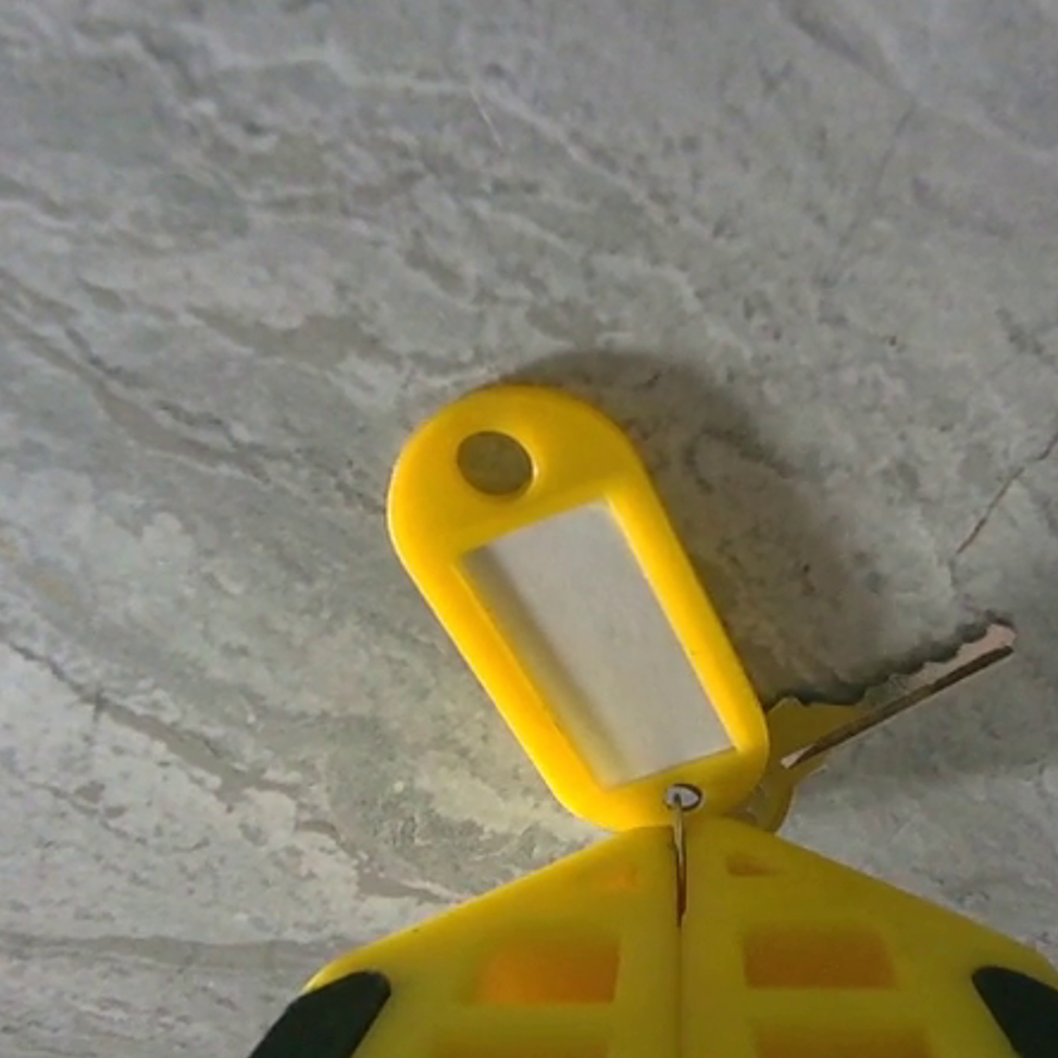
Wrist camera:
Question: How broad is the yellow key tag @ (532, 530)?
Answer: 2.1 centimetres.

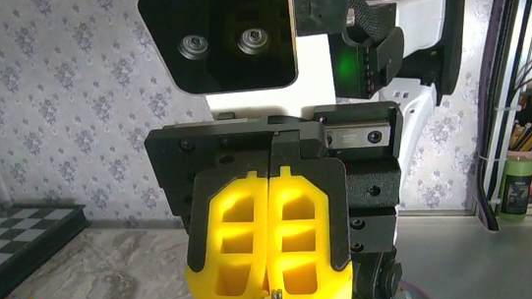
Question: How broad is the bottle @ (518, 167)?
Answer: 4.9 centimetres.

